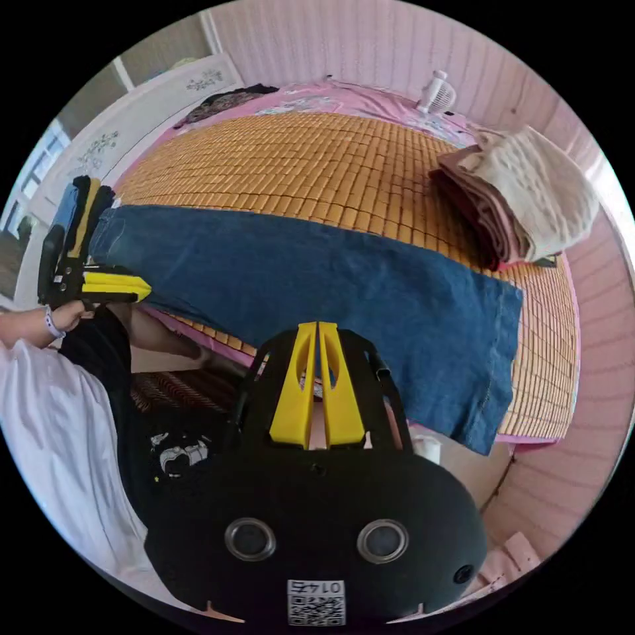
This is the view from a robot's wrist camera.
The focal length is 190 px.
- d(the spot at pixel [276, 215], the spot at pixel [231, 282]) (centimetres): 14.5
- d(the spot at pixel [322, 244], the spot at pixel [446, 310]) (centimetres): 19.4
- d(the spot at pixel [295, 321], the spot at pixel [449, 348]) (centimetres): 20.3
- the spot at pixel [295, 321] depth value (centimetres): 21.9
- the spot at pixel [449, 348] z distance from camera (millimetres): 208
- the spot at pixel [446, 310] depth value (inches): 8.6
